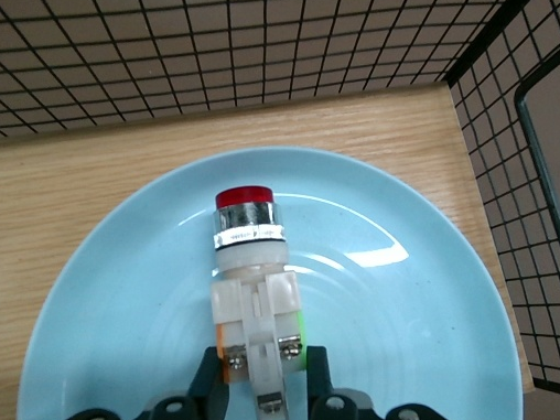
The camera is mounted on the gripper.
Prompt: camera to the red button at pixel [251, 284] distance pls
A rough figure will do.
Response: 0.15 metres

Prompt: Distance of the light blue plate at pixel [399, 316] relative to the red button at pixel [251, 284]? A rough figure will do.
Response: 0.07 metres

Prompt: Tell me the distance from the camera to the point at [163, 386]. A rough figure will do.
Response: 0.17 metres

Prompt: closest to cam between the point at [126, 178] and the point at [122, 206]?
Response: the point at [122, 206]

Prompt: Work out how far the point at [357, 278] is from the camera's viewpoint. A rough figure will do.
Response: 0.18 metres

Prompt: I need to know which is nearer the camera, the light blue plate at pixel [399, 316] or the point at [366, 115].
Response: the light blue plate at pixel [399, 316]

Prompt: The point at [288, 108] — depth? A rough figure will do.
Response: 0.20 metres

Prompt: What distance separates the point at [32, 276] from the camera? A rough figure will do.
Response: 0.18 metres

